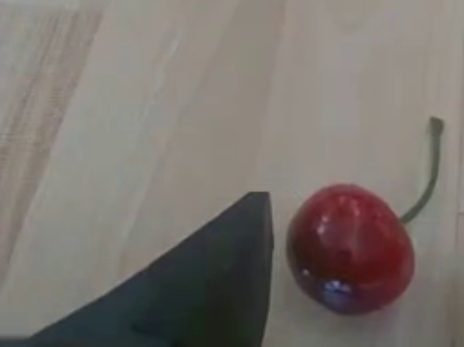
* **object width the red cherry near column 351, row 252 (m):** 0.024
* **the stem or the red cherry near column 351, row 252 in front:** red cherry
